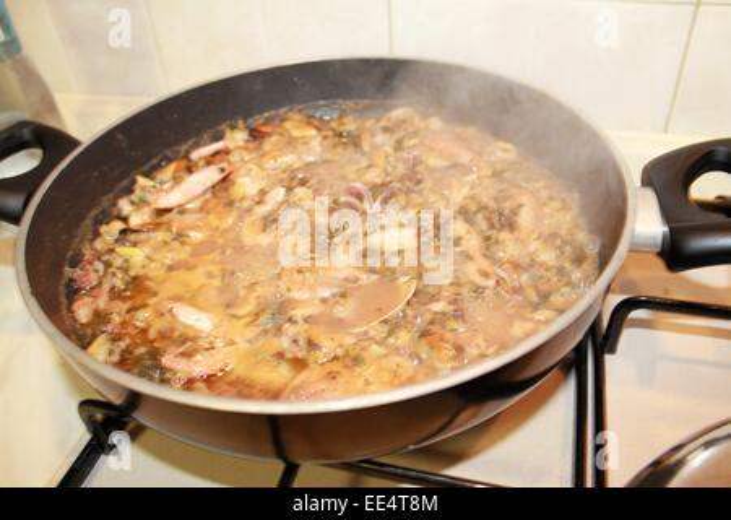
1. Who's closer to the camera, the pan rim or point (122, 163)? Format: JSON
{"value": "pan rim"}
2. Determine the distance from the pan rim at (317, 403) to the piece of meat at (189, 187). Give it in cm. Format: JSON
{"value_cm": 22.5}
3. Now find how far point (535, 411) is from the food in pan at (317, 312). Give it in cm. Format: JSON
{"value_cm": 12.1}
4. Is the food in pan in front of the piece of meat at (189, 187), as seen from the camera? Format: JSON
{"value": true}
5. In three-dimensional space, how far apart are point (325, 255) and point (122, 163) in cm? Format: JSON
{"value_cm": 13.8}
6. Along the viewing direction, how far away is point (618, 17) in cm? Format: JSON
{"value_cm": 51.7}
